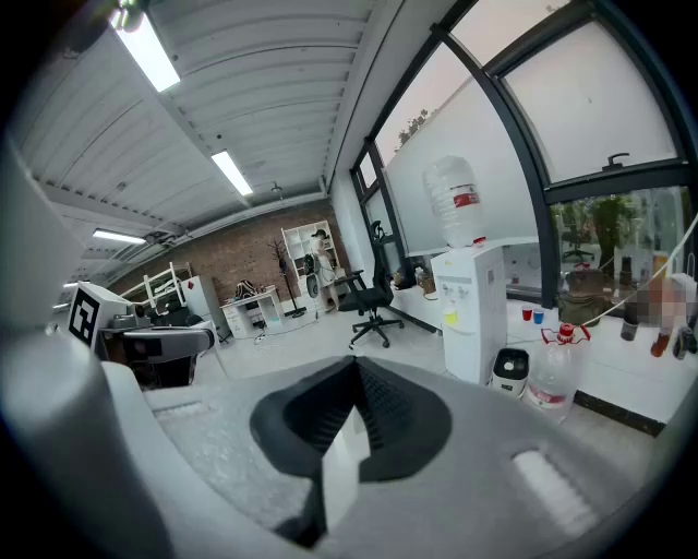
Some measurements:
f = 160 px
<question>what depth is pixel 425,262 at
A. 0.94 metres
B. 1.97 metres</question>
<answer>B</answer>
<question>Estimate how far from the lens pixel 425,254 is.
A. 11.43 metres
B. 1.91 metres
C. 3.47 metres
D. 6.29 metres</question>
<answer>B</answer>
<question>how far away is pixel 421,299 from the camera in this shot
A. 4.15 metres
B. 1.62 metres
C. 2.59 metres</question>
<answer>B</answer>
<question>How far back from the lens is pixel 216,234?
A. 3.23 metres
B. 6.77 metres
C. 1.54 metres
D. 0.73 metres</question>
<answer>A</answer>
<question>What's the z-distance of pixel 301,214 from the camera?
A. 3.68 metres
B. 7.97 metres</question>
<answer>A</answer>
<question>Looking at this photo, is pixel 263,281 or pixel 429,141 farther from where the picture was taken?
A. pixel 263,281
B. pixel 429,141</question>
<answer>A</answer>
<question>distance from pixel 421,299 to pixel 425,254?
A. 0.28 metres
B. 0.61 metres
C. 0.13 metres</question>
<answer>B</answer>
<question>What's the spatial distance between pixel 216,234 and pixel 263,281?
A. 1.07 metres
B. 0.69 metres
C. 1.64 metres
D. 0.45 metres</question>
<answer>C</answer>
